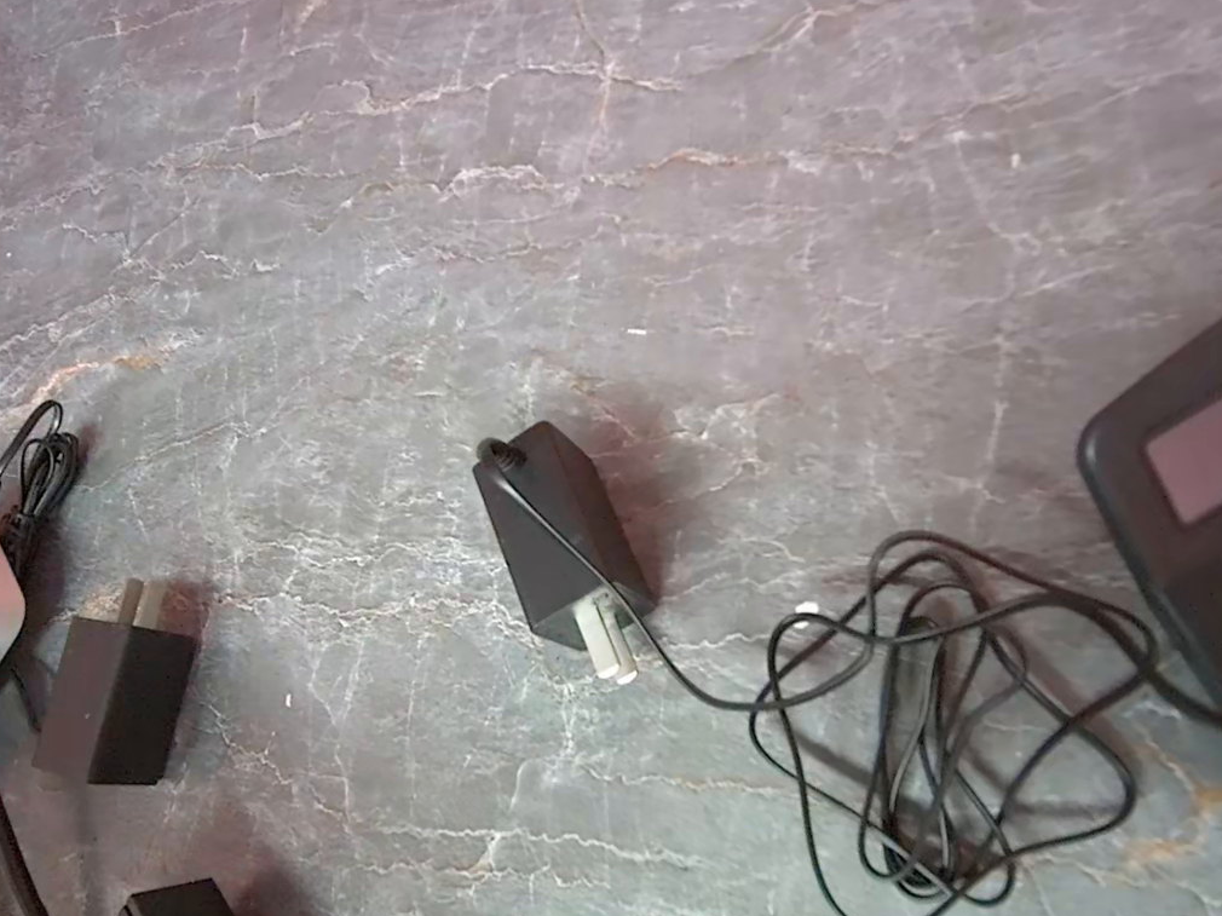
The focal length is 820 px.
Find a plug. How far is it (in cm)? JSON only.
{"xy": [108, 732], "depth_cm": 26.4}
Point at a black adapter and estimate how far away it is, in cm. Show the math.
Position in the image: (535, 471)
Edges: (513, 439), (624, 683)
Size in the image = sqrt((624 - 513)^2 + (683 - 439)^2) = 268 px
True size: about 6.8 cm
Distance from the camera = focal length * true size / size in the image = 820 * 6.8 / 268 = 20.8 cm
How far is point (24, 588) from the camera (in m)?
0.337
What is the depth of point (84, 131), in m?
0.409
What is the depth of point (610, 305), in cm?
26.2
